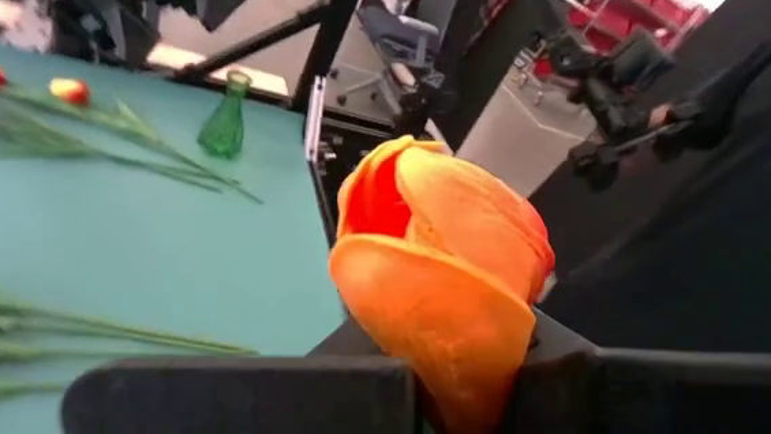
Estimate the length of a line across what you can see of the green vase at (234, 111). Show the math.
Physical size ≈ 13.3 cm
Edges: (212, 156), (250, 79)
Size in the image = √((250 − 212)² + (156 − 79)²) = 86 px
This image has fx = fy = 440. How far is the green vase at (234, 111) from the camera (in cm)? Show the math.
Depth = focal length × physical size / size in the image = 440 × 13.3 / 86 = 68.0 cm
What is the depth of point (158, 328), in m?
0.434
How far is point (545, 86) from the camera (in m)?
4.812
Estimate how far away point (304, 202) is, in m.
0.676
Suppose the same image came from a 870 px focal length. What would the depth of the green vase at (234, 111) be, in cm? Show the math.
Depth = focal length × physical size / size in the image = 870 × 13.3 / 86 = 134.5 cm
